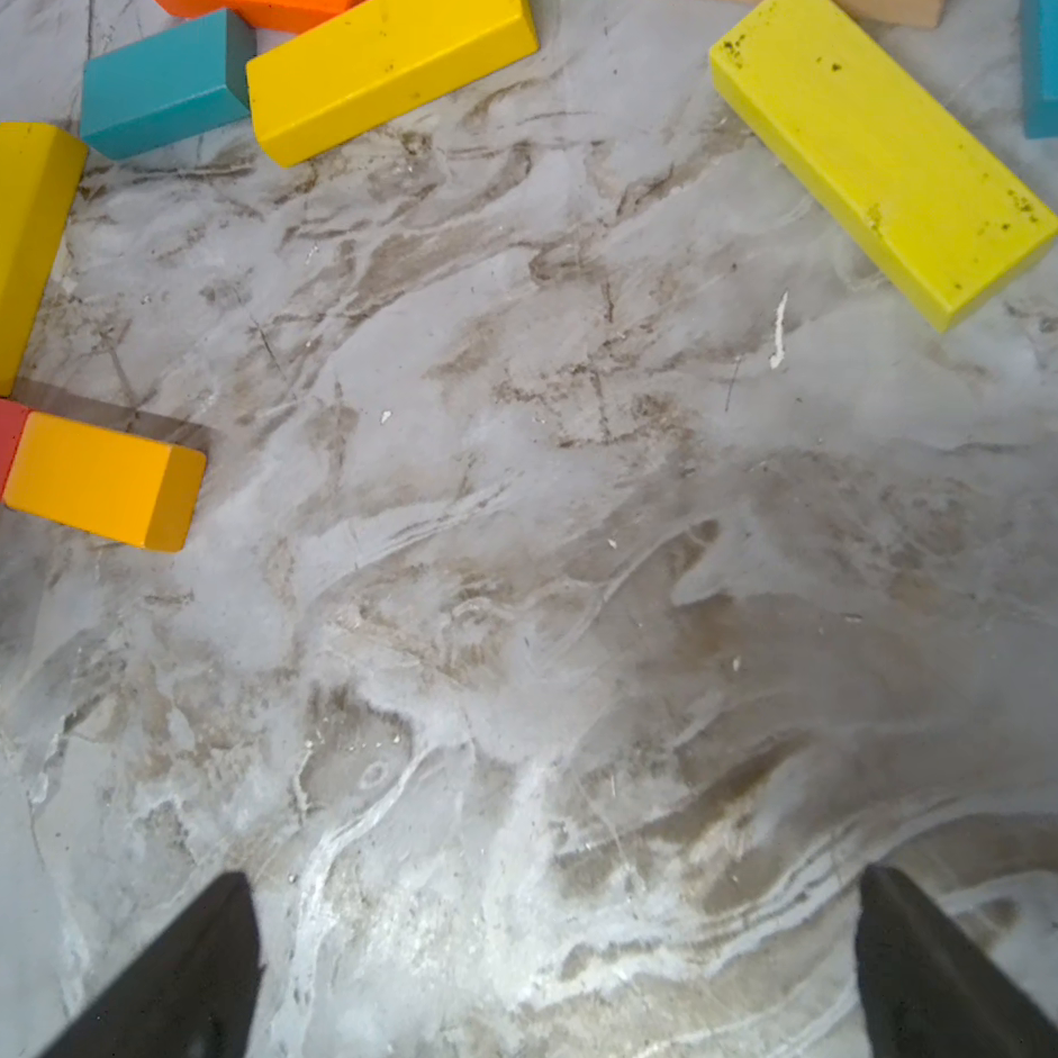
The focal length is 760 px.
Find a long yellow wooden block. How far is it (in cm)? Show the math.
Position in the image: (918, 191)
Edge pixels: (752, 12), (1004, 281)
Apparent size = sqrt((1004 - 752)^2 + (281 - 12)^2) = 369 px
Physical size ≈ 8.9 cm
Depth = focal length * physical size / apparent size = 760 * 8.9 / 369 = 18.3 cm
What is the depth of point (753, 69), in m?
0.190
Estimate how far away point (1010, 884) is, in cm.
15.5
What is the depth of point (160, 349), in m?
0.249
